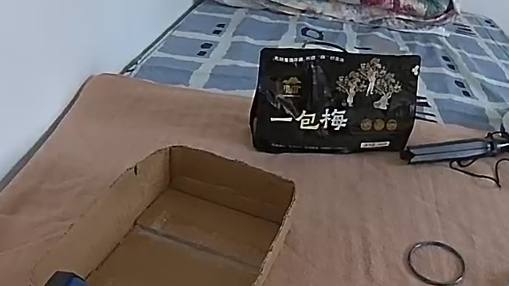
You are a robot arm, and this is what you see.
The black snack bag at <339, 102> is the goal: which vertical direction on screen gets the cardboard box at <180, 242> there? Answer: up
Is the black snack bag at <339, 102> too big across to fit between gripper fingers set to 7.1cm? Reply YES or NO. Answer: YES
left or right: which way does the cardboard box at <180, 242> go to reach the black snack bag at <339, 102>? Answer: right
